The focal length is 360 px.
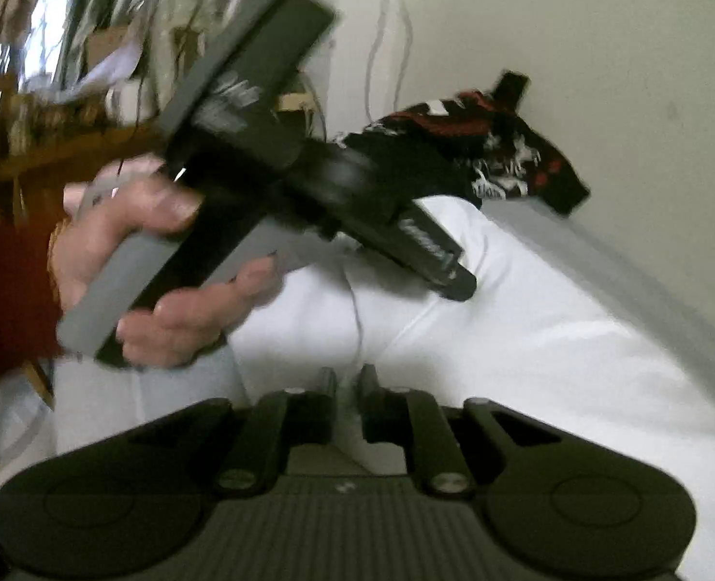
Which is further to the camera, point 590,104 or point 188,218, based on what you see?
point 590,104

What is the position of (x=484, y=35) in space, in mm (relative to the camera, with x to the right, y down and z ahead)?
(201, -406, 432)

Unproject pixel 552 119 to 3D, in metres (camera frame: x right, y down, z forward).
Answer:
(0.274, -0.243, 0.406)

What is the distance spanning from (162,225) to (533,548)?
13.4 cm

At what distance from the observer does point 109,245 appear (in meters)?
0.115

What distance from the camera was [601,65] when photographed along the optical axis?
300 millimetres

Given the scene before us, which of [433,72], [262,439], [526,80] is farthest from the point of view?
[433,72]

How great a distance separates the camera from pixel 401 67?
623 millimetres

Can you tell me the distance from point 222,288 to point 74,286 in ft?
0.238

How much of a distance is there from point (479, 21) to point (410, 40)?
7.16 inches

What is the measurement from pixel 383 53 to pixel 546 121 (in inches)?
16.20

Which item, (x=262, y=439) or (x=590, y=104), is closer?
(x=262, y=439)

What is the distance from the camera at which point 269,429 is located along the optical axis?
0.241 feet

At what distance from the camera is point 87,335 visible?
0.419ft

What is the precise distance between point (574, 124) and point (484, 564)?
51.1cm

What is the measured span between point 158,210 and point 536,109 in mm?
513

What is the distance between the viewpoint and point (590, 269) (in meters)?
0.375

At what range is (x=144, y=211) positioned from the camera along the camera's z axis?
0.353 ft

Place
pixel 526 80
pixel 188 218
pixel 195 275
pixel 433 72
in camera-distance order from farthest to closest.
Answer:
pixel 433 72, pixel 526 80, pixel 195 275, pixel 188 218

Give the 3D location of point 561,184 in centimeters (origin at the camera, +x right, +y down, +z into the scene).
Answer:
(28.5, -15.0, 42.5)

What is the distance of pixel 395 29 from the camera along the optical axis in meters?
0.584

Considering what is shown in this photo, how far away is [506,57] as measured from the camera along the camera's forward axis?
422 mm

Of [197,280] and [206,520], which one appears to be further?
[197,280]
